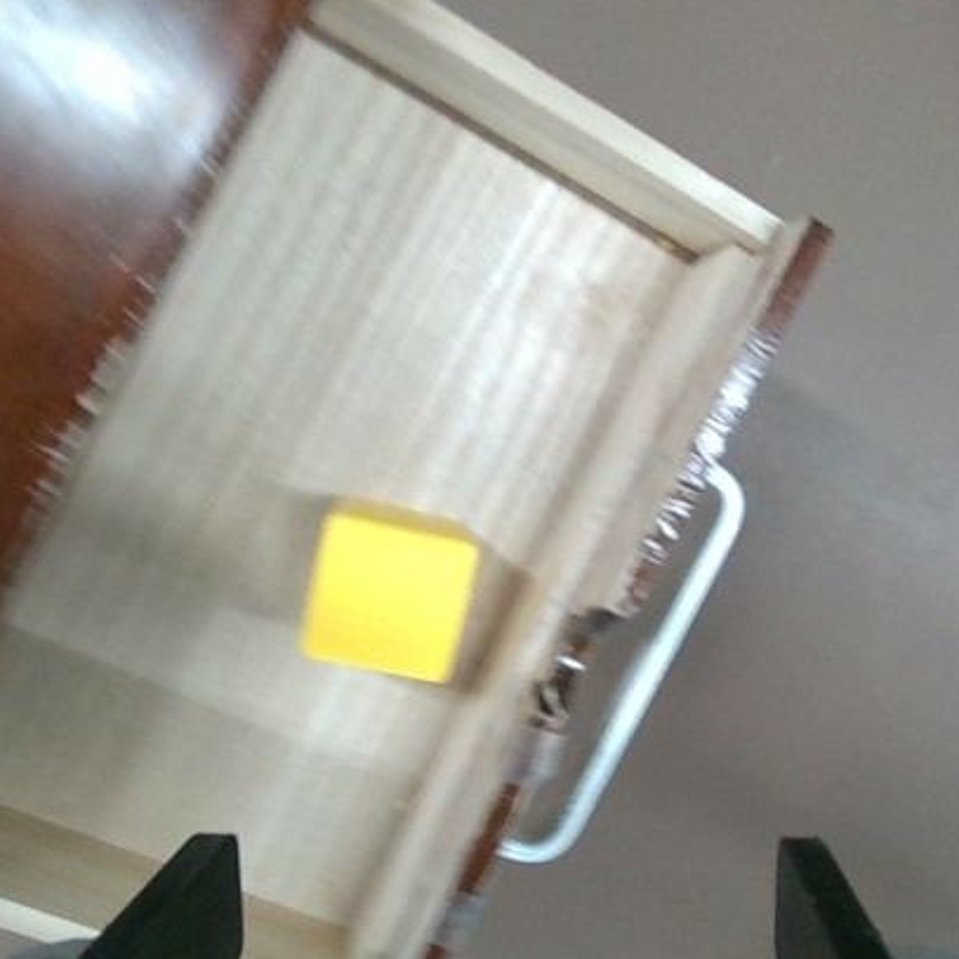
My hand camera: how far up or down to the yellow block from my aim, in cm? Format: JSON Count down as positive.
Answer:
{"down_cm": -3.9}
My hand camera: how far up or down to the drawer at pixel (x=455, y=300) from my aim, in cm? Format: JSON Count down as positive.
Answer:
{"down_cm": -13.5}
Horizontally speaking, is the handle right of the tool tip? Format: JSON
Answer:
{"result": true}
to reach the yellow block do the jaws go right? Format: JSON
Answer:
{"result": false}
